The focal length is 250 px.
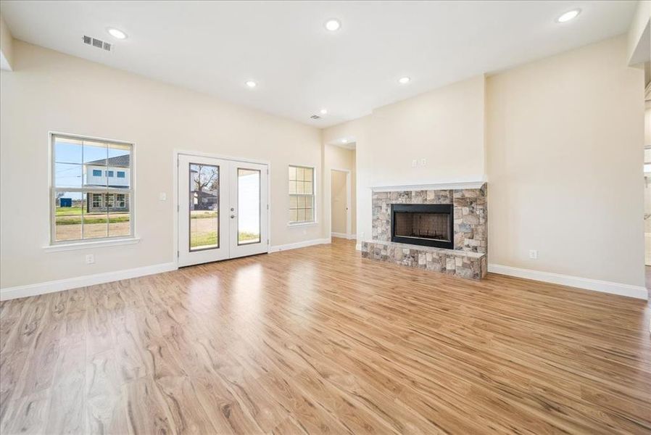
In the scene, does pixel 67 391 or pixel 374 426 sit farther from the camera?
pixel 67 391

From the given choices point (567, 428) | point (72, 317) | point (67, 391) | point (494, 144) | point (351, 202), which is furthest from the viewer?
point (351, 202)

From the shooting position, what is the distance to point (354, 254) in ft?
18.5

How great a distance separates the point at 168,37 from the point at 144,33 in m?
0.26

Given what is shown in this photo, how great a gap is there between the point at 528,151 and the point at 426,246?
2155 millimetres

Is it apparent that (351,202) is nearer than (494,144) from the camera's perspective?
No

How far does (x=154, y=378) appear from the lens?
1683mm

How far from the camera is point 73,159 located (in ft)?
11.7

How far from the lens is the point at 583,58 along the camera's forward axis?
3.34 meters

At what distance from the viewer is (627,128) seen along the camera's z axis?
10.0 feet

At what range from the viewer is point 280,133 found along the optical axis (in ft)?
19.7

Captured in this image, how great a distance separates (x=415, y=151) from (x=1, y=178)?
6091 mm

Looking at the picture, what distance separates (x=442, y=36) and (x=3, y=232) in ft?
19.7

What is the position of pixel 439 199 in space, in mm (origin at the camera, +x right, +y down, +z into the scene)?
(2073, -323, 4453)

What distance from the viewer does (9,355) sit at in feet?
6.33

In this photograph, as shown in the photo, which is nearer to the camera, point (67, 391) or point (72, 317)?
point (67, 391)

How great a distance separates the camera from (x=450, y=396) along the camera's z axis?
5.01 ft

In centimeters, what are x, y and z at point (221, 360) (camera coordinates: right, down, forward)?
(-80, 110, 188)

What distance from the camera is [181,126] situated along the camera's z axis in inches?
176

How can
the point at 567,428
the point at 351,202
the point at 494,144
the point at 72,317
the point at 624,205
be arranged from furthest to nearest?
the point at 351,202 → the point at 494,144 → the point at 624,205 → the point at 72,317 → the point at 567,428

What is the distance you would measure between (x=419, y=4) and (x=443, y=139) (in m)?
2.33

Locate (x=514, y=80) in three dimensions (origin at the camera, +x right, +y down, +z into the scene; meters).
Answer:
(2.97, -2.16, 3.86)

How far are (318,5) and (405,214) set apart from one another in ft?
12.3
